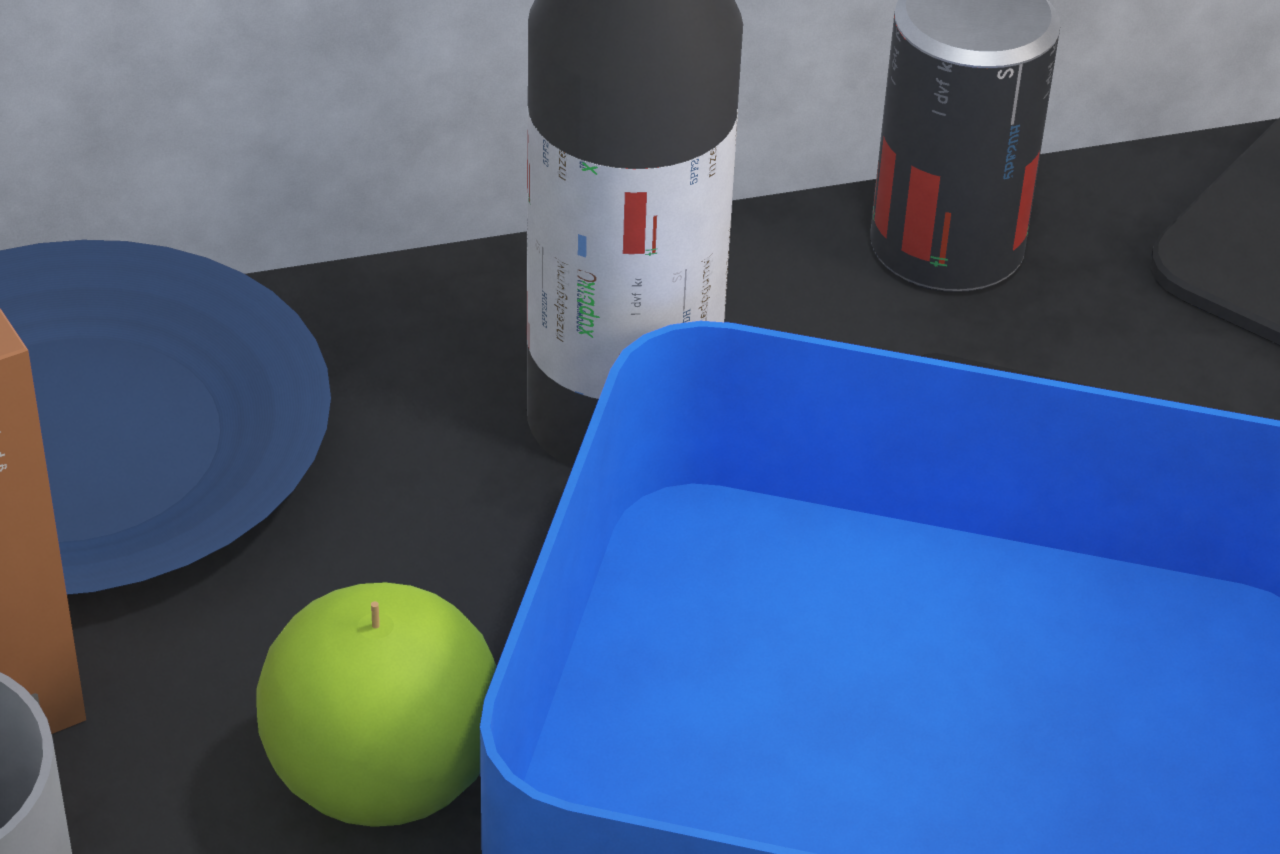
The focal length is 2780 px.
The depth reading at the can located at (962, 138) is 1.11m.
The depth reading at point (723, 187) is 1.01m.
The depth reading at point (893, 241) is 1.16m.
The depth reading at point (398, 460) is 1.08m.
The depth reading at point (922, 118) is 1.11m.
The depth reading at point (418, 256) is 1.18m.
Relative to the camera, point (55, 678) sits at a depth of 0.96m.
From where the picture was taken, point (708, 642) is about 1.01m away.
